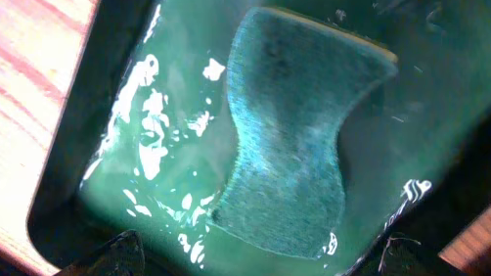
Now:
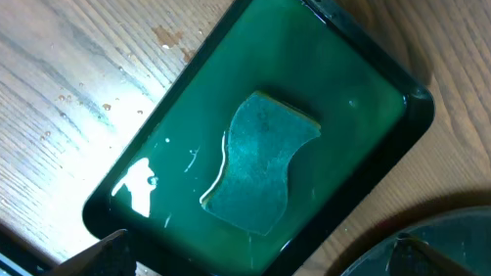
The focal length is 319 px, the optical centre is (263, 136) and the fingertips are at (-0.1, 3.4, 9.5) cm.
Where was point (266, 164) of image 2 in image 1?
[295, 140]
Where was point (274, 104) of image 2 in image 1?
[292, 22]
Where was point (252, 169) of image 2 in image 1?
[273, 151]
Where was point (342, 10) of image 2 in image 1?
out of view
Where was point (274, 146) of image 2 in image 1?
[304, 104]
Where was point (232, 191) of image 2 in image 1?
[247, 190]
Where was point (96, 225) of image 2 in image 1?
[53, 247]
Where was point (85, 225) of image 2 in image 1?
[37, 249]
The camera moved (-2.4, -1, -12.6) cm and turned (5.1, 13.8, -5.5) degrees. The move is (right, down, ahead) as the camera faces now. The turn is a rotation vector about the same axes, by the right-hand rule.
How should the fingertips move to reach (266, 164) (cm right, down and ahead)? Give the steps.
Match in image 1: (295, 140)
Lens distortion: small
Corrected for the turn = (295, 140) rotated by (-5.1, -13.8, 5.5) degrees = (216, 168)
Parallax in x = 216 - 266 = -50 px
Pixels from centre = 216 - 263 = -47 px
Depth = (focal length · move right - pixels from centre · move ahead) / parallax = (319 · (-2.4) - (-47) · (-12.6)) / (-50) = (-765.6 - 592.2) / (-50) = -1357.8 / (-50) = 27.2 cm
Right of the camera = (x - centre x) · depth / focal length = (266 - 263) · 27.2 / 319 = 0.3 cm
Down from the camera = (y - centre y) · depth / focal length = (164 - 136) · 27.2 / 319 = 2.4 cm
Offset = (right, down, depth) - fingertips = (0.3, 2.4, 27.2) - (-0.1, 3.4, 9.5) = (0.4, -1.0, 17.7) cm
If I closed now, would that point be between the fingertips? no
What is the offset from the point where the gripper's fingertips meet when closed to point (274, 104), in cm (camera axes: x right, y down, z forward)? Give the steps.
Match in image 1: (292, 22)
Lens distortion: small
Corrected for the turn = (292, 22) rotated by (-5.1, -13.8, 5.5) degrees = (224, 52)
Parallax in y = 52 - 104 = -52 px
Pixels from centre = 52 - 136 = -84 px
Depth = (focal length · move down - pixels from centre · move ahead) / parallax = (319 · (-1) - (-84) · (-12.6)) / (-52) = (-319 - 1058.4) / (-52) = -1377.4 / (-52) = 26.5 cm
Right of the camera = (x - centre x) · depth / focal length = (274 - 263) · 26.5 / 319 = 0.9 cm
Down from the camera = (y - centre y) · depth / focal length = (104 - 136) · 26.5 / 319 = -2.7 cm
Offset = (right, down, depth) - fingertips = (0.9, -2.7, 26.5) - (-0.1, 3.4, 9.5) = (1.0, -6.1, 17.0) cm
If I closed now, would that point be between the fingertips? no
